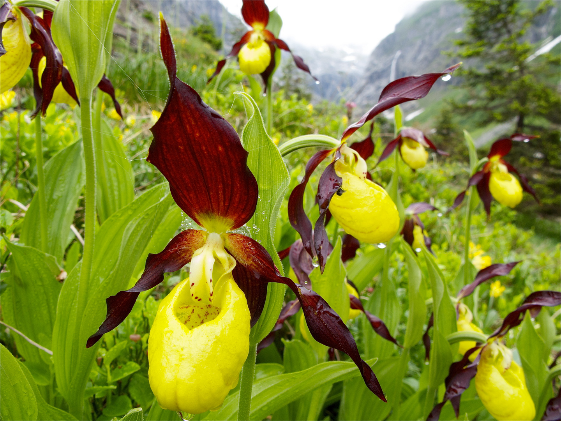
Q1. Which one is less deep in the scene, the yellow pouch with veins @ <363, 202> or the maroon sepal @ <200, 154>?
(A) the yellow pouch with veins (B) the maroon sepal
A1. B

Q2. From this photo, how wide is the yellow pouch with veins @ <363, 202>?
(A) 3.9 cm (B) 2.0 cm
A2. B

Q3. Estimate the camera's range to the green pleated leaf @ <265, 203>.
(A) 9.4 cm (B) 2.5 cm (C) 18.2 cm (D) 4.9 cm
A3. A

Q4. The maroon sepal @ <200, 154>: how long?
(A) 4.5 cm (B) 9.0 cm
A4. A

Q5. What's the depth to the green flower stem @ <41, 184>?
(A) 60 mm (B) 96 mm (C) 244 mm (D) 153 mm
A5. D

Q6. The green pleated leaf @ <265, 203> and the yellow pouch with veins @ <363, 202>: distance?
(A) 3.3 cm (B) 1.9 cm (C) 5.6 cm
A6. C

